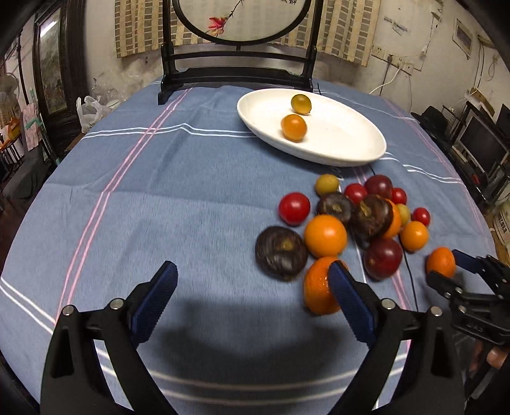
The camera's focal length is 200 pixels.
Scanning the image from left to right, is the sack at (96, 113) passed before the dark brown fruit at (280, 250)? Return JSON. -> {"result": "yes"}
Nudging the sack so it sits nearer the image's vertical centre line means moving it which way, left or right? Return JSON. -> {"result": "right"}
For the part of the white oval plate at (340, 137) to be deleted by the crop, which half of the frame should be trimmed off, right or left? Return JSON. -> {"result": "right"}
